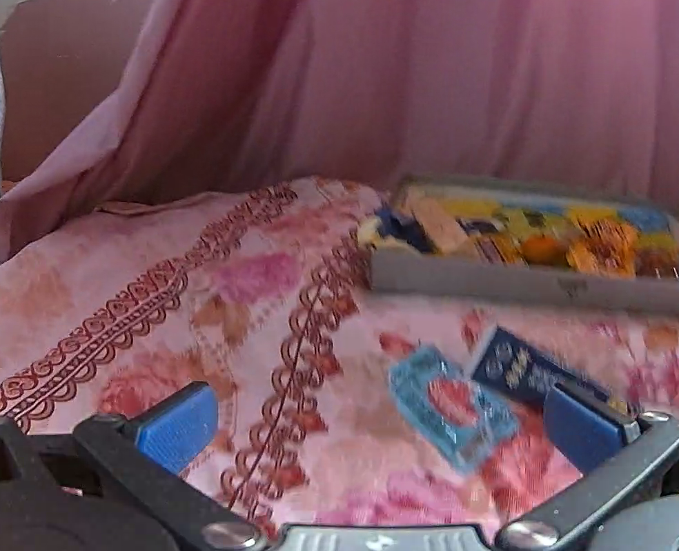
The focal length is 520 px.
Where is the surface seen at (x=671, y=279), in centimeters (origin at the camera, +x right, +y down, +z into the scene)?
(27.6, 0.5, 36.2)

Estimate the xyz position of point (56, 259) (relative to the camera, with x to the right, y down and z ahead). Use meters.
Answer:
(-0.284, -0.014, 0.455)

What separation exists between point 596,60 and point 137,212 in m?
0.645

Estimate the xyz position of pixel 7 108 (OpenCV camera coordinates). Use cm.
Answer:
(-74.8, -36.1, 91.9)

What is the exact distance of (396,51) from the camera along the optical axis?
0.660 metres

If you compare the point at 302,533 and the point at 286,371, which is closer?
the point at 302,533

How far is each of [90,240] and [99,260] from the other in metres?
0.043

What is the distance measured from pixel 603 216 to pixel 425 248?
0.878ft

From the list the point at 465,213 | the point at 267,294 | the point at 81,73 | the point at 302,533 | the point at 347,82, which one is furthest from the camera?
the point at 81,73

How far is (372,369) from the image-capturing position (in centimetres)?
36.4

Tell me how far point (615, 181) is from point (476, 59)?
275 mm

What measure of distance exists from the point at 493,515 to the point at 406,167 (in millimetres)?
575

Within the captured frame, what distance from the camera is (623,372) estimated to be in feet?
1.107

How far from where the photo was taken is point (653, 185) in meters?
0.658

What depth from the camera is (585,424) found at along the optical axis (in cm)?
10.7

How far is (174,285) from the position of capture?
1.550ft

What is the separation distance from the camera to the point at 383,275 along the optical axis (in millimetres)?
416

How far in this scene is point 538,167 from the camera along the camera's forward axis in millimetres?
704

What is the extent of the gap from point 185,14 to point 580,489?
23.93 inches

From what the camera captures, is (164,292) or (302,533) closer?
(302,533)

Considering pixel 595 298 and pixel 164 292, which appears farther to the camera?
pixel 164 292

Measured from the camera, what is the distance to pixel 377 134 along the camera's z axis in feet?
2.323

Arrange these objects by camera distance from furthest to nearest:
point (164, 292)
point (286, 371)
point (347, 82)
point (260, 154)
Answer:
point (260, 154) > point (347, 82) > point (164, 292) > point (286, 371)
